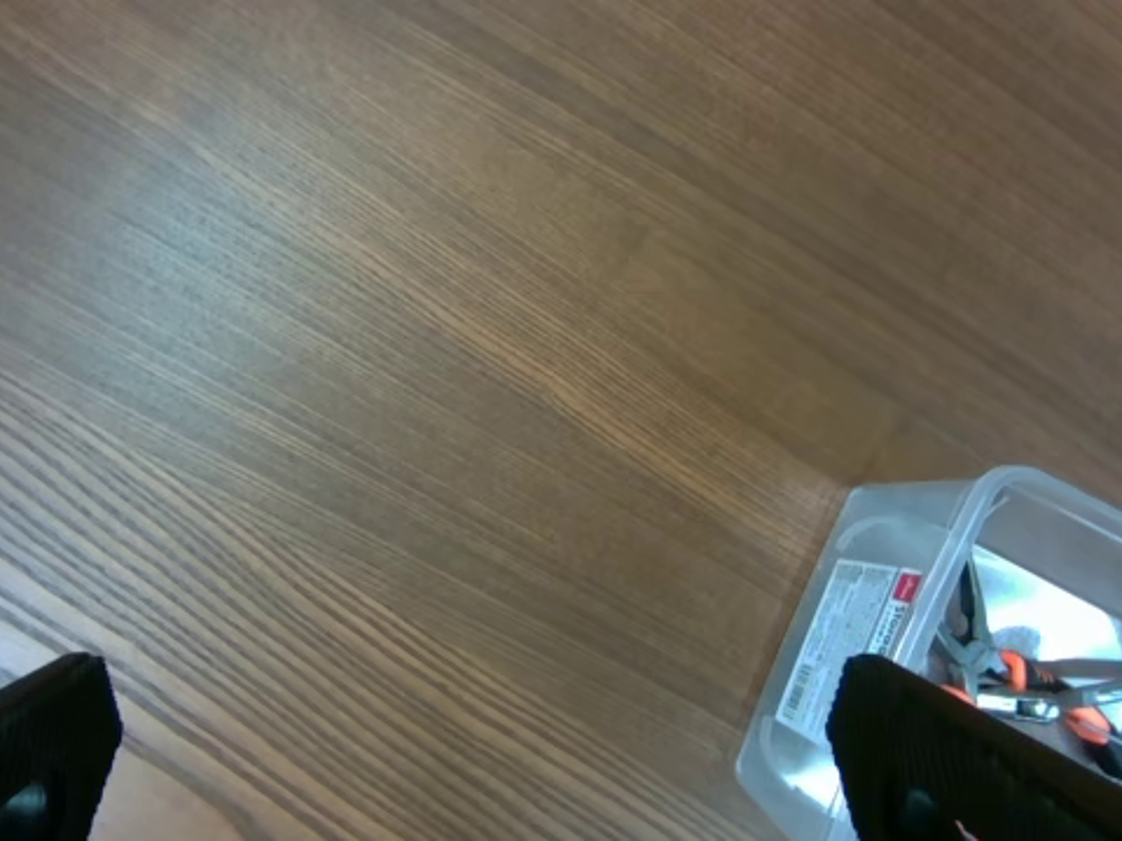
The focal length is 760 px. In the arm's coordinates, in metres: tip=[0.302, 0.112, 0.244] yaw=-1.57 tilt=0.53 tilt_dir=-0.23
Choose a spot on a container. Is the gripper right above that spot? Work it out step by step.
Container: at (1099, 592)
Going straight down, the gripper lands at: (404, 527)
Gap right in the picture ≈ 0.365 m
Gap up in the picture ≈ -0.036 m
Picture right, in the arm's axes = (cos(yaw), sin(yaw)) = (cos(-1.57), sin(-1.57)) = (0.001, -1.000)
Picture up, in the arm's axes = (-sin(yaw), cos(yaw)) = (1.000, 0.001)
Move = gap right × picture right + gap up × picture up = 0.365 × (0.001, -1.000) + (-0.036) × (1.000, 0.001) = (-0.036, -0.365) m
Goal = tip + move = (0.302, 0.112) + (-0.036, -0.365) = (0.266, -0.253) m
Distance to move = √((-0.036)² + (-0.365)²) = 0.367 m
Lined up (within 0.02 m)? 0.367 ≥ 0.02, so no
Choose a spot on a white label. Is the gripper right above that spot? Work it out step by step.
White label: at (870, 587)
Going straight down, the gripper lands at: (404, 527)
Gap right in the picture ≈ 0.198 m
Gap up in the picture ≈ -0.022 m
Picture right, in the arm's axes = (cos(yaw), sin(yaw)) = (cos(-1.57), sin(-1.57)) = (0.001, -1.000)
Picture up, in the arm's axes = (-sin(yaw), cos(yaw)) = (1.000, 0.001)
Move = gap right × picture right + gap up × picture up = 0.198 × (0.001, -1.000) + (-0.022) × (1.000, 0.001) = (-0.022, -0.198) m
Goal = tip + move = (0.302, 0.112) + (-0.022, -0.198) = (0.280, -0.086) m
Distance to move = √((-0.022)² + (-0.198)²) = 0.199 m
Lined up (within 0.02 m)? 0.199 ≥ 0.02, so no
